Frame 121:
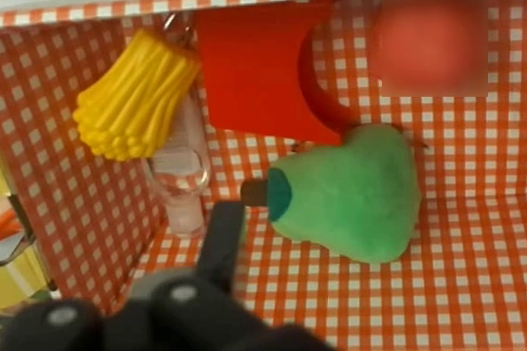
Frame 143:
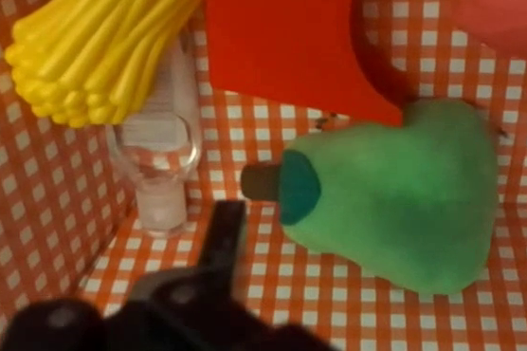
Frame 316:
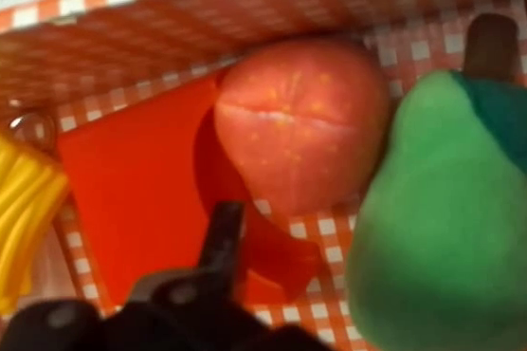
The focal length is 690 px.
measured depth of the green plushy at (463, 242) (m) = 0.176
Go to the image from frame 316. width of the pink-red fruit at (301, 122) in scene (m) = 0.050
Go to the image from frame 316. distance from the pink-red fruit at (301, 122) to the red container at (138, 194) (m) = 0.064
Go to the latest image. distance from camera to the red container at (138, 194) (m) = 0.219
